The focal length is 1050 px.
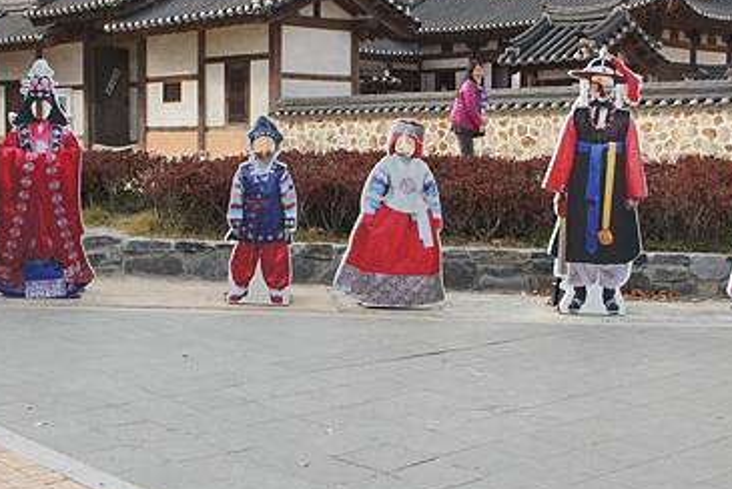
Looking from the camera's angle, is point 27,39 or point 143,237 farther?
point 27,39

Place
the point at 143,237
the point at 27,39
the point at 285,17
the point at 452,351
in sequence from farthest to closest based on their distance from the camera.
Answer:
the point at 27,39
the point at 285,17
the point at 143,237
the point at 452,351

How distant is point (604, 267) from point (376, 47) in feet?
67.0

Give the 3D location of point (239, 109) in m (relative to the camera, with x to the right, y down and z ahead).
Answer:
(-2.50, -2.68, 20.72)

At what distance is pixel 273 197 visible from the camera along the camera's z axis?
9309 millimetres

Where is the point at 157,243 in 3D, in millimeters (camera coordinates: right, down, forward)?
(-2202, -12, 11076)

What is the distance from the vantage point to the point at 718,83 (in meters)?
15.5

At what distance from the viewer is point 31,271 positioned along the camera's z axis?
9392 mm

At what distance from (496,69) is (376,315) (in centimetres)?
1971

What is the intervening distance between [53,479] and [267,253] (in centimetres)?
476

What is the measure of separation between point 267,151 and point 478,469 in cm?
487

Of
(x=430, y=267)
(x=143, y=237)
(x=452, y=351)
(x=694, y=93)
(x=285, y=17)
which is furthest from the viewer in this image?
(x=285, y=17)

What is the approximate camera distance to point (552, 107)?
16858 millimetres

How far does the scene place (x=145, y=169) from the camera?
1324 cm

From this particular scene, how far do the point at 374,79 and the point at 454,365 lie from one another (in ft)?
70.0

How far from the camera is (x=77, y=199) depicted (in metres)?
9.35

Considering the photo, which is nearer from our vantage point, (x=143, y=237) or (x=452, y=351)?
(x=452, y=351)

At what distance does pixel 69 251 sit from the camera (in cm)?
939

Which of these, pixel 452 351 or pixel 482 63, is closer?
pixel 452 351

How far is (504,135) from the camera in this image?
57.9 feet

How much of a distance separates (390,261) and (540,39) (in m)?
14.4

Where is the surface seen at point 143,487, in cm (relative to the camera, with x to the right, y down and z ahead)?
(-98, 107, 466)

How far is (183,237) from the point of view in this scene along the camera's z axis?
37.2 ft
